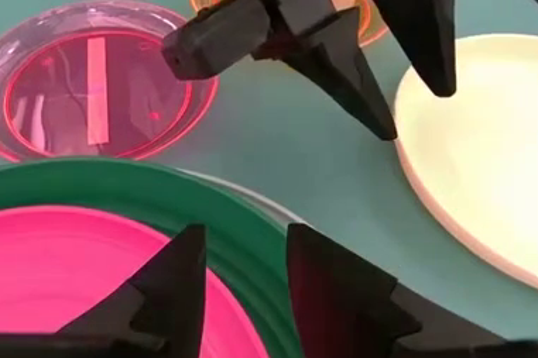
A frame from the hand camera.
Are you pointing at the pink plate at pixel (16, 285) closely enough that the miss is under 2 inches? Yes or no?
no
How much more forward travel do the fingers need to be level with the pink plate at pixel (16, 285)? Give it in inches. Reply in plain English.
The pink plate at pixel (16, 285) is 2.5 inches ahead.
